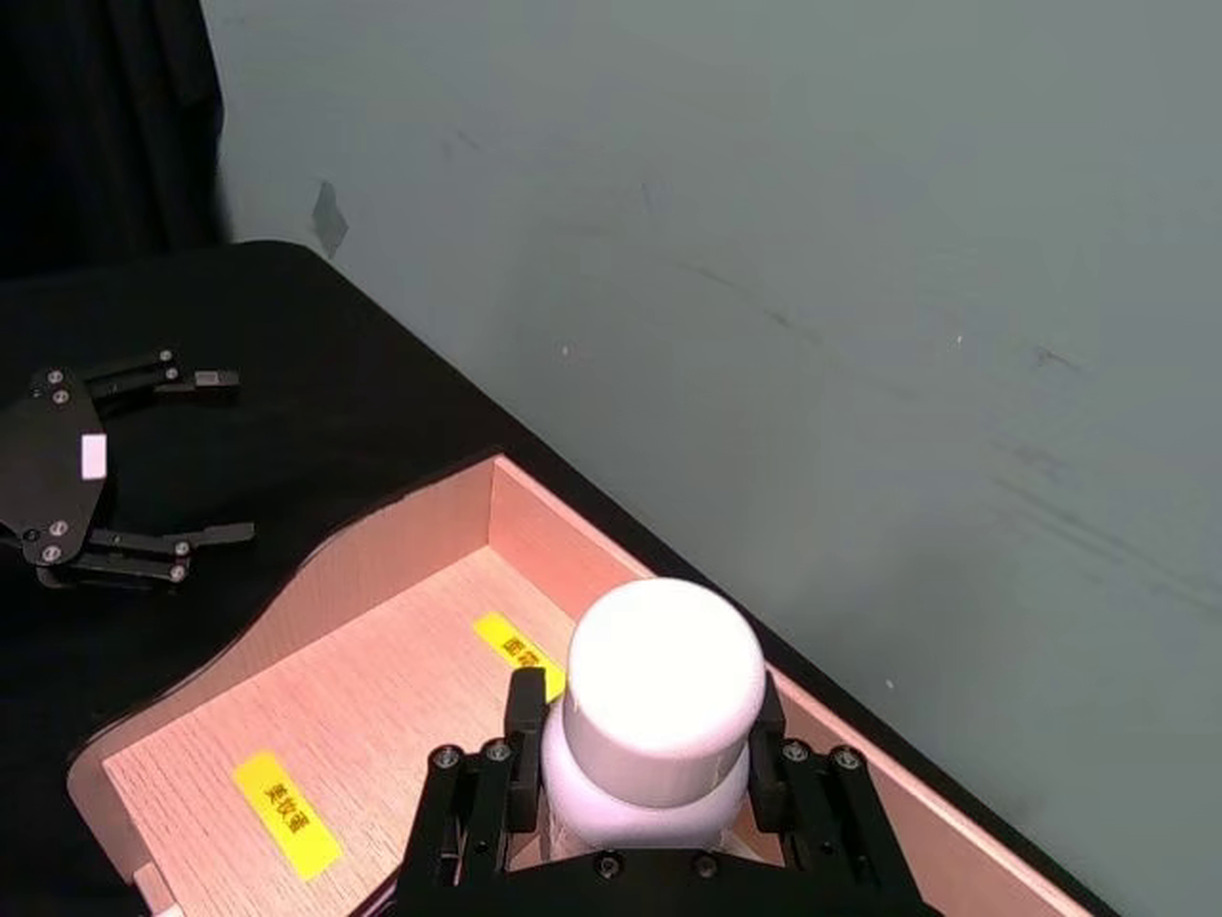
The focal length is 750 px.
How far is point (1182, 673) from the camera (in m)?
0.305
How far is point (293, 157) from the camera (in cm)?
72.0
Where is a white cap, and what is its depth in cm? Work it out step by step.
Pixel: (663, 696)
Edges: (649, 804), (677, 581)
Size in pixels = √((677 − 649)² + (804 − 581)²) = 225 px
Actual size ≈ 3.8 cm
Distance = focal length × actual size ÷ size in pixels = 750 × 3.8 ÷ 225 = 12.7 cm
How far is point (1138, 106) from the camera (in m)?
0.250
